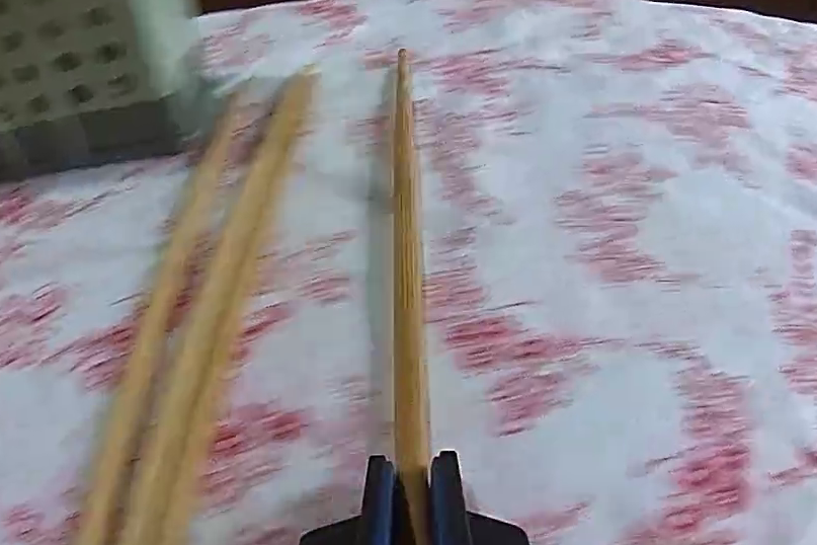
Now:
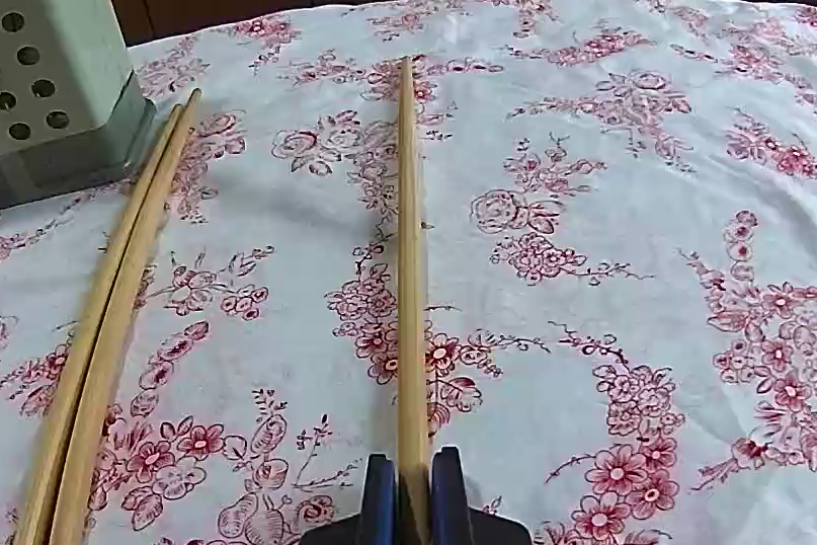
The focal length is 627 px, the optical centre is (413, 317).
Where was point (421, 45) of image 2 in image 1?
[490, 39]
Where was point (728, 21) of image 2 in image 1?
[782, 41]
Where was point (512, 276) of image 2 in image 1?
[595, 276]
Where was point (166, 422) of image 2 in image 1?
[246, 405]
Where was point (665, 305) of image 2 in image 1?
[736, 315]
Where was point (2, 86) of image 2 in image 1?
[66, 46]
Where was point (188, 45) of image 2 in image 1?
[249, 20]
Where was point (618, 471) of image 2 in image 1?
[700, 472]
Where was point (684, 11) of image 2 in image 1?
[742, 27]
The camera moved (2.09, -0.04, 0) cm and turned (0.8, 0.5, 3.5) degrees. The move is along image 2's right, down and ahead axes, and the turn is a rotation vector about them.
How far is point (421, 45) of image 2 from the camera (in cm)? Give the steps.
In image 1: (490, 39)
Lens distortion: too large to triangulate
Depth ≈ 26.3 cm
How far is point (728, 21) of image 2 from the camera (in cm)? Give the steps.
In image 1: (782, 41)
Lens distortion: too large to triangulate
Depth ≈ 28.2 cm
